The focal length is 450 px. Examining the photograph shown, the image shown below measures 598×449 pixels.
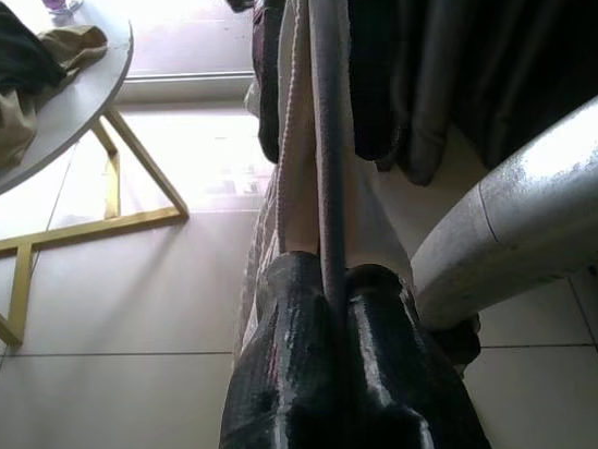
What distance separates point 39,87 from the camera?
56.4 centimetres

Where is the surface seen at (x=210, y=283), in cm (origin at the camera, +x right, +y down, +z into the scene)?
(-18.8, 12.5, 91.1)

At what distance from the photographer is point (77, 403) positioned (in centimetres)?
80.9

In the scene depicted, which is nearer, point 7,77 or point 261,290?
point 261,290

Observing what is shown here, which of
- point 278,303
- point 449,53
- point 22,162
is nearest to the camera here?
point 278,303

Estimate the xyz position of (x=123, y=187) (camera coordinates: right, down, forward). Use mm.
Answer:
(-424, -88, 1037)

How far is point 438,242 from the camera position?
441mm

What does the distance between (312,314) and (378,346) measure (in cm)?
1.2

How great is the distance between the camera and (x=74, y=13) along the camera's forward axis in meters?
0.71

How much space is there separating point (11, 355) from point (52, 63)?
59.7cm

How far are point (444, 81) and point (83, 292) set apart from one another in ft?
2.89

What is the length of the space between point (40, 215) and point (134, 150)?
402 millimetres

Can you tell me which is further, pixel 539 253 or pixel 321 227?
pixel 539 253

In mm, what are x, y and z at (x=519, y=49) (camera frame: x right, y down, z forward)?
(461, -367, 927)

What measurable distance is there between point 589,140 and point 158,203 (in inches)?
34.57

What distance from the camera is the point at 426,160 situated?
1080mm

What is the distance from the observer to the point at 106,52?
0.64 m

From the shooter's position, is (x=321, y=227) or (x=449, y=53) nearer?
(x=321, y=227)

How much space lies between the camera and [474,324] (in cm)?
51.9

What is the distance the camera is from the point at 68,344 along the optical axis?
2.783ft

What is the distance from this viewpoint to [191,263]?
0.93 m

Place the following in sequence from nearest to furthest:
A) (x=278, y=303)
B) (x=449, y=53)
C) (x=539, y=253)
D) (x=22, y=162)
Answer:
1. (x=278, y=303)
2. (x=539, y=253)
3. (x=22, y=162)
4. (x=449, y=53)

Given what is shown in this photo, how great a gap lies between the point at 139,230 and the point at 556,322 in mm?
908
